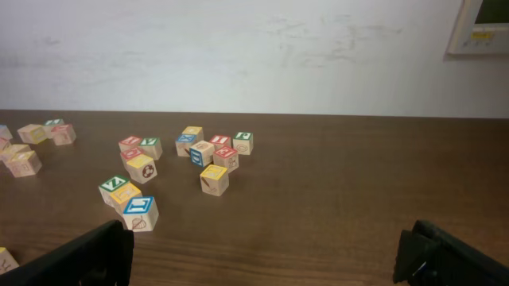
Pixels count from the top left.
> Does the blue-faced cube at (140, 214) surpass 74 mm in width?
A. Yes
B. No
B
